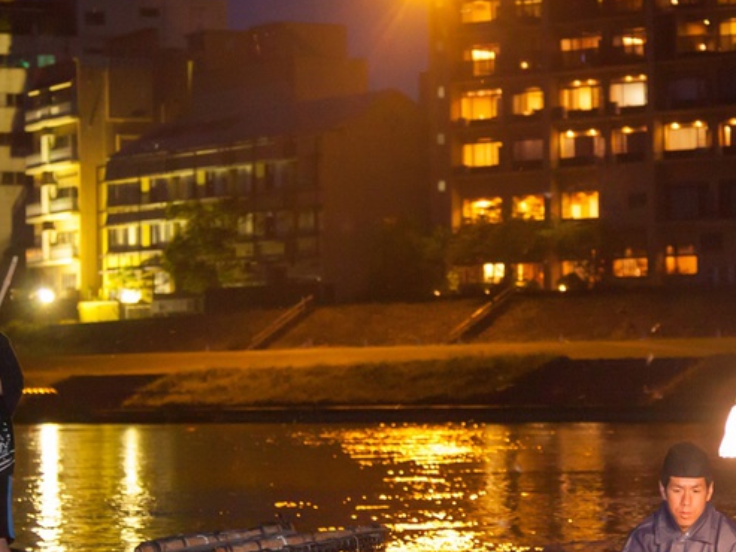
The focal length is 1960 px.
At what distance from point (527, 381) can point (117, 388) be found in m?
18.6

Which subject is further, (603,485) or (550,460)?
(550,460)

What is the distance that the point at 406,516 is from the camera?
28211mm

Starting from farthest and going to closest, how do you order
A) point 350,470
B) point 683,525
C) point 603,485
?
point 350,470
point 603,485
point 683,525

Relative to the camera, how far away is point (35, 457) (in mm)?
48493

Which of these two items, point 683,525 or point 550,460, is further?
point 550,460

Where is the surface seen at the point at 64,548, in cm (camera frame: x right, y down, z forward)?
(-390, 352, 2539)

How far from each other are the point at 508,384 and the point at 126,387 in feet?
57.4

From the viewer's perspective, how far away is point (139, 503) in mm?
32297

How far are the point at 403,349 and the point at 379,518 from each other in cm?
5134

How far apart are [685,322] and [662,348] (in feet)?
31.5

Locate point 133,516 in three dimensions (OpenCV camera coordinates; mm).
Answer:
(-3536, 3646, 29720)

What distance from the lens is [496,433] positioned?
53.0m

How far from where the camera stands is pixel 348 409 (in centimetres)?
6452

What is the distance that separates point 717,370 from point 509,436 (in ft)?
39.5

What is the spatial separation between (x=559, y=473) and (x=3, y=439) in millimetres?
22458

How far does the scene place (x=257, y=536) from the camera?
15059 mm

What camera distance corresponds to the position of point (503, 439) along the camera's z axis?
49.9 metres

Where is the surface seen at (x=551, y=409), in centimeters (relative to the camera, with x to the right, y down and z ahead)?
(571, 415, 6060)

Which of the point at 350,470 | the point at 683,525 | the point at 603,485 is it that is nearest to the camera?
the point at 683,525

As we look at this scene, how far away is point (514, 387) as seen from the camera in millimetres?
65046

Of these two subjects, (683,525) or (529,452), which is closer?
(683,525)

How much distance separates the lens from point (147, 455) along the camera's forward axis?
47083 millimetres
